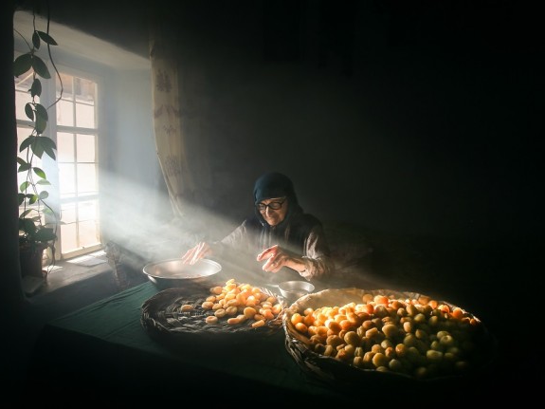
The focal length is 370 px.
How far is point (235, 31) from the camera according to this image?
400 centimetres

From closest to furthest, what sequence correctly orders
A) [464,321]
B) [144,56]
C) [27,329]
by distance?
[464,321] < [27,329] < [144,56]

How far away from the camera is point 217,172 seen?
4123mm

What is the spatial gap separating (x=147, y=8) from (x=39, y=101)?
127 centimetres

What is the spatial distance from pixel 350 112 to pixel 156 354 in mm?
2939

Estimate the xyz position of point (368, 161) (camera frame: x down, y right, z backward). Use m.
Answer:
(-0.43, 0.96, -3.61)

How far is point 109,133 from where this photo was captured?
383cm

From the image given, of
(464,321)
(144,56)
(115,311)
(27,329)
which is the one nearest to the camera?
(464,321)

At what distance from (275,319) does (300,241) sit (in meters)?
1.21

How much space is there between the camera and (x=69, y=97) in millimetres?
3318

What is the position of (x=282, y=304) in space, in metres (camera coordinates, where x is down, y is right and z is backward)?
(0.46, 0.05, -1.69)

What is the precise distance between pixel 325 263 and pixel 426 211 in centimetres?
167

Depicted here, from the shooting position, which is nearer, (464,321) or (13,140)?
(464,321)

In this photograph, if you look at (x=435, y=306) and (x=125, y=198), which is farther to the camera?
(x=125, y=198)

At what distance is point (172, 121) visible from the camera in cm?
355

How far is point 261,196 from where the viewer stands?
2.58 m

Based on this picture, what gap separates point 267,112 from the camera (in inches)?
155

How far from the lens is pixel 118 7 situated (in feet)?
10.5

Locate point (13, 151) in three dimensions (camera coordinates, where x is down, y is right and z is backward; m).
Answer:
(-0.29, -1.42, -2.11)

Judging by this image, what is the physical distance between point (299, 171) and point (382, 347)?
2.75 m

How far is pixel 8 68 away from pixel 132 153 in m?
1.83

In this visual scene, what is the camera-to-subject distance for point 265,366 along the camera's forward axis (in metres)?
1.35

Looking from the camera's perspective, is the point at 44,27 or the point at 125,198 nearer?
the point at 44,27
